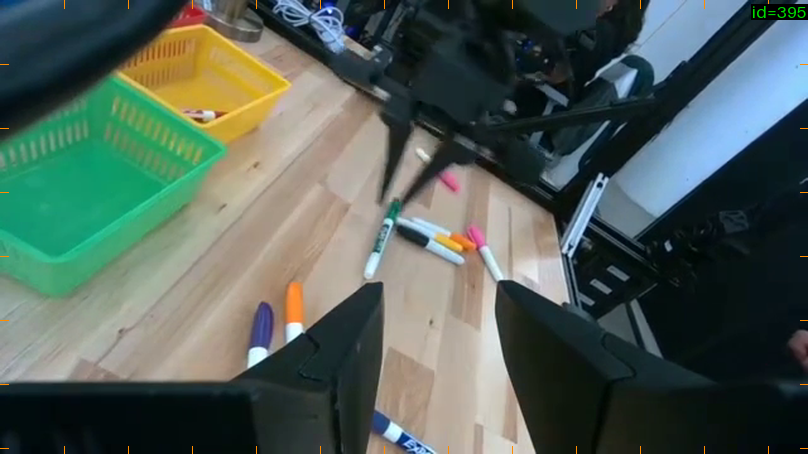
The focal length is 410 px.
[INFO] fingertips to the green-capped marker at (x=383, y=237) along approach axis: 0.30 m
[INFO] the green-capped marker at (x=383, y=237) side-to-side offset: 0.04 m left
